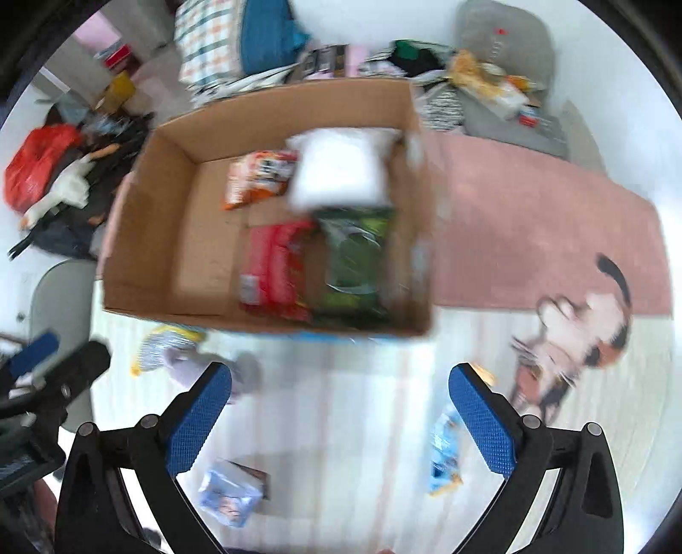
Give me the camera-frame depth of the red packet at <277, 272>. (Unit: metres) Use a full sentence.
The red packet at <277, 272> lies at roughly 0.244 m from the camera.

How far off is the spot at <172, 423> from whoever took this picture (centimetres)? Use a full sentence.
Seen from the camera, the spot at <172, 423> lies at a depth of 6.2 cm.

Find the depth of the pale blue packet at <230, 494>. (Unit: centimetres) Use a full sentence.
The distance between the lens and the pale blue packet at <230, 494> is 22.6 cm.

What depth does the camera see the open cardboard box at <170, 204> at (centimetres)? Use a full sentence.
The camera is separated from the open cardboard box at <170, 204> by 29.1 cm.

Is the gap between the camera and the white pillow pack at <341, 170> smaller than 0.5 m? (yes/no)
yes

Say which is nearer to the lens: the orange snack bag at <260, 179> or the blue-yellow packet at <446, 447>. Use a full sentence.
Looking at the orange snack bag at <260, 179> and the blue-yellow packet at <446, 447>, what sits nearer the lens is the blue-yellow packet.

